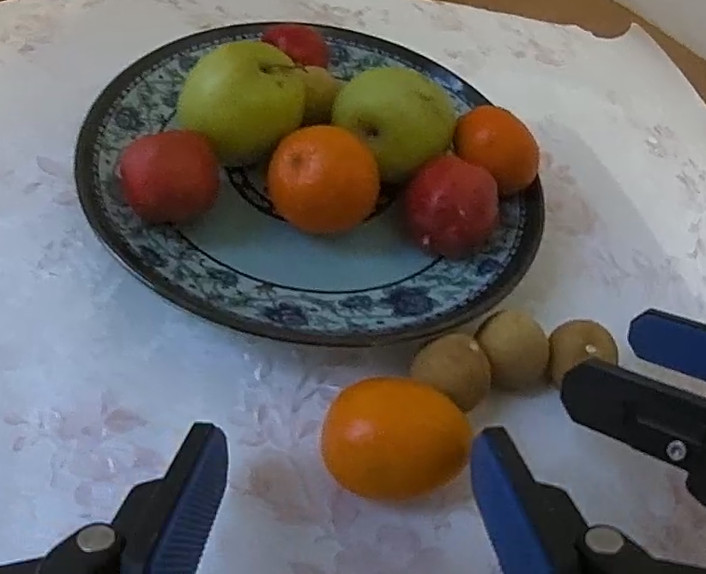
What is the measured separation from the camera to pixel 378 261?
17.6 centimetres

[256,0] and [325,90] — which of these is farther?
[256,0]

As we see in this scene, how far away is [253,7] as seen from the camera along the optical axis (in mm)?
285

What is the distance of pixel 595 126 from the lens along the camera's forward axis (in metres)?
0.275

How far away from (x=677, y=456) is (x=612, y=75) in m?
0.319

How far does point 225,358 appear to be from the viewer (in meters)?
0.149

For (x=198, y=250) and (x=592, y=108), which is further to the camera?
(x=592, y=108)

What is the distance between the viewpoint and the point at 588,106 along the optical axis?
0.945 ft

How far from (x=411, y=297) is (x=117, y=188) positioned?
0.105 m

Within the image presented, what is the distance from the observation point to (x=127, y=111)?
0.606 feet

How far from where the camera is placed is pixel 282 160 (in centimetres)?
15.8

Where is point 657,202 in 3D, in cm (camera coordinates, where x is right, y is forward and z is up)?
(16.4, 24.6, 4.7)

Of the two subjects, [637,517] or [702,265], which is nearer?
[637,517]

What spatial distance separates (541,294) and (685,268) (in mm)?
98

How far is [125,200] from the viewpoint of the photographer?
16.2cm

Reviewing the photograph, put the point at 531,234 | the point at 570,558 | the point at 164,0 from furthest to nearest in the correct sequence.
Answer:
the point at 164,0, the point at 531,234, the point at 570,558

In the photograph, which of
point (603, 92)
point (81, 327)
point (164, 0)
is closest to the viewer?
point (81, 327)

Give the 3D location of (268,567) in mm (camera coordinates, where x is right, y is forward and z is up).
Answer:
(-21, 117, -70)

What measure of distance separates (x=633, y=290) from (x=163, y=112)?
210 mm

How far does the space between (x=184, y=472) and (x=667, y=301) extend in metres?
0.208

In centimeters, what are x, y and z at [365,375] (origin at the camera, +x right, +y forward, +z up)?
(0.4, 15.5, -2.6)

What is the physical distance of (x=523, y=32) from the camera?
0.337 meters

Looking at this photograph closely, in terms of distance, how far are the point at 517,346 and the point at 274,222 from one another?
0.293 feet
